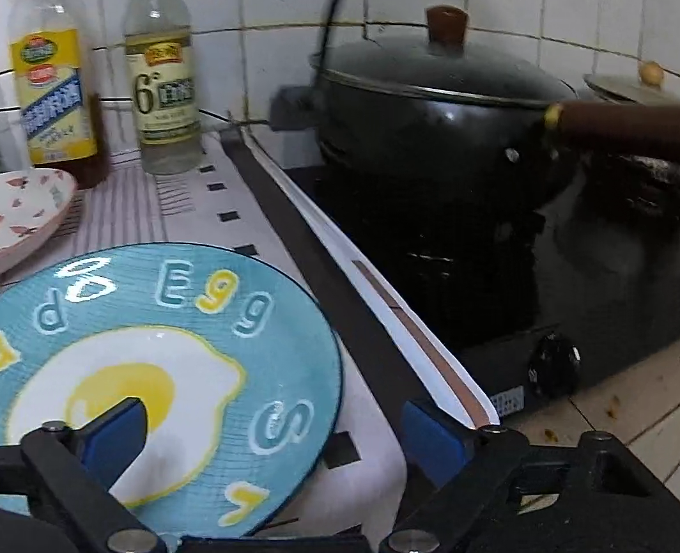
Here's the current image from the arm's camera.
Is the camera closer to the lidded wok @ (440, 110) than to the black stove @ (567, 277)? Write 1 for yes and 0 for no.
1
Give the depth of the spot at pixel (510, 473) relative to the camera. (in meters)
0.077 m
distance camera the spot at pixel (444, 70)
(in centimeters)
34.7 cm
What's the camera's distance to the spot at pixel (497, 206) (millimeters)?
358 mm
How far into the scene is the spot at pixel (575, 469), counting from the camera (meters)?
0.077 m
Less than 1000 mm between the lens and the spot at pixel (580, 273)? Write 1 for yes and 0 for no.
1
